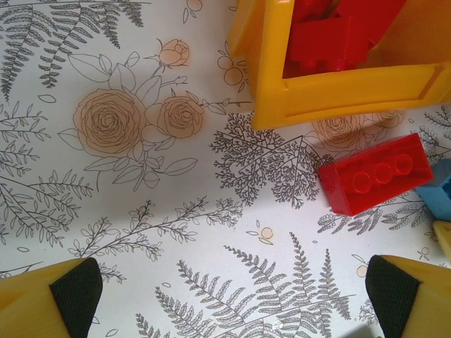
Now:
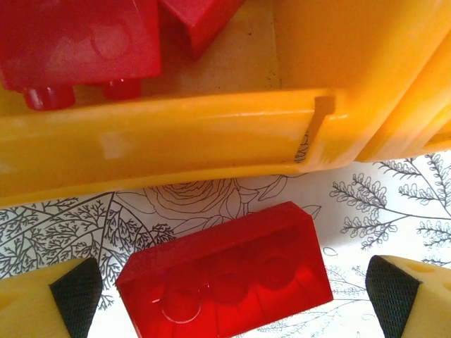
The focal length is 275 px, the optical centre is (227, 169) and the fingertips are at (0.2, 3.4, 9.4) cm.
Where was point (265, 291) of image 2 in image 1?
[398, 175]
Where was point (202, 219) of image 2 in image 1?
[348, 151]
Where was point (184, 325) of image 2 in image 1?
[364, 195]
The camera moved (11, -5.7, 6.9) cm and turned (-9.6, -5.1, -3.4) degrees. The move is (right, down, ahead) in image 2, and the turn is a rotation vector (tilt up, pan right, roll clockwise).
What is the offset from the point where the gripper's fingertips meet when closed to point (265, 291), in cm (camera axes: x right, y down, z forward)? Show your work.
Same point in image 1: (398, 175)
Lens distortion: small
Corrected for the turn = (398, 175) rotated by (9.6, 5.1, 3.4) degrees = (436, 139)
Shift in x = 436 - 265 = 171 px
Pixels from centre = 436 - 227 = 209 px
Depth = (focal length * move right - pixels from centre * move ahead) / shift = (275 * 11 - 209 * 6.9) / 171 = (3025 - 1442.1) / 171 = 1582.9 / 171 = 9.3 cm
Right of the camera = (x - centre x) * depth / focal length = (265 - 227) * 9.3 / 275 = 1.3 cm
Down from the camera = (y - centre y) * depth / focal length = (291 - 169) * 9.3 / 275 = 4.1 cm
Offset = (right, down, depth) - fingertips = (1.3, 4.1, 9.3) - (0.2, 3.4, 9.4) = (1.1, 0.7, -0.1) cm
Would the fingertips close on that exact spot? yes
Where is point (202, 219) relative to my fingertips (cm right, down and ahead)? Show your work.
Same point in image 1: (348, 151)
Lens distortion: small
Corrected for the turn = (348, 151) rotated by (9.6, 5.1, 3.4) degrees = (384, 110)
Shift in x = 384 - 202 = 182 px
Pixels from centre = 384 - 227 = 157 px
Depth = (focal length * move right - pixels from centre * move ahead) / shift = (275 * 11 - 157 * 6.9) / 182 = (3025 - 1083.3) / 182 = 1941.7 / 182 = 10.7 cm
Right of the camera = (x - centre x) * depth / focal length = (202 - 227) * 10.7 / 275 = -1.0 cm
Down from the camera = (y - centre y) * depth / focal length = (219 - 169) * 10.7 / 275 = 1.9 cm
Offset = (right, down, depth) - fingertips = (-1.0, 1.9, 10.7) - (0.2, 3.4, 9.4) = (-1.2, -1.5, 1.3) cm
Would the fingertips close on that exact spot? no
